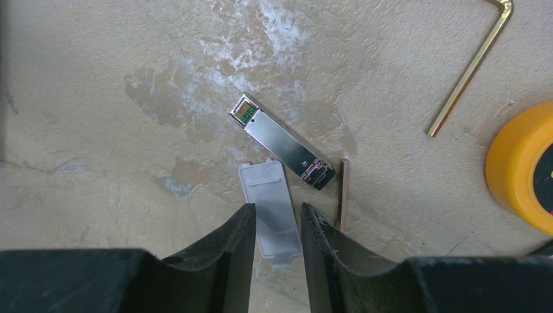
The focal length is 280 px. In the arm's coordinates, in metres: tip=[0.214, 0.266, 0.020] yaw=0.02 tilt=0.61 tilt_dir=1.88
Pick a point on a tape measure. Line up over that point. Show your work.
Tape measure: pixel (519, 161)
Going straight down, the gripper lands at: (280, 206)
Gap right in the picture ~ 0.100 m
Gap up in the picture ~ 0.033 m
Picture right, in the arm's axes = (cos(yaw), sin(yaw)) = (cos(0.02), sin(0.02)) = (1.000, 0.020)
Picture up, in the arm's axes = (-sin(yaw), cos(yaw)) = (-0.020, 1.000)
Move = gap right * picture right + gap up * picture up = 0.100 * (1.000, 0.020) + 0.033 * (-0.020, 1.000) = (0.099, 0.035) m
Goal = tip + move = (0.214, 0.266) + (0.099, 0.035) = (0.313, 0.301) m
Distance to move = sqrt(0.099**2 + 0.035**2) = 0.105 m
Lined up before moving (within 0.02 m)? 0.105 >= 0.02, so no
